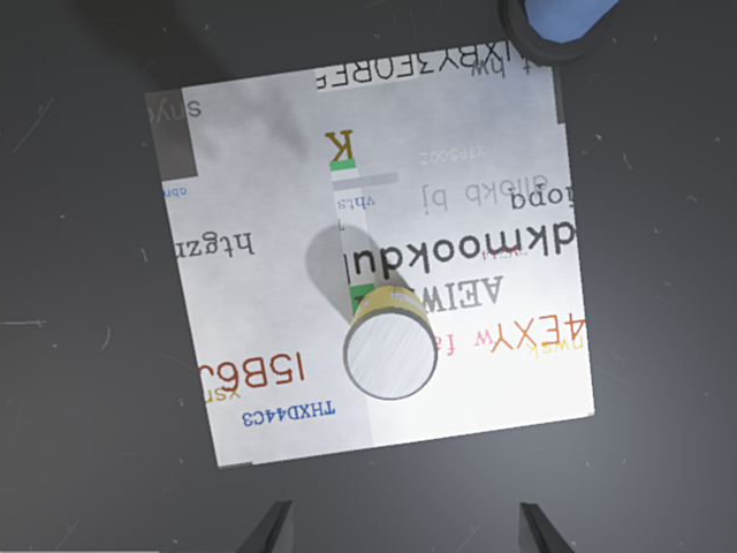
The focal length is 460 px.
- Find the depth of the can at [390, 345]. Use inches.
- 12.0 inches
- Give the depth of the point at [621, 72] relative to the camera. Use inches.
- 15.4 inches
- Is the point at [242, 528] farther from the camera than the point at [731, 194]? True or false?
- true
- What's the depth of the point at [457, 454] in this frame (inches)?
- 17.3 inches
- Camera distance of the point at [562, 191] (inches)?
- 16.0 inches
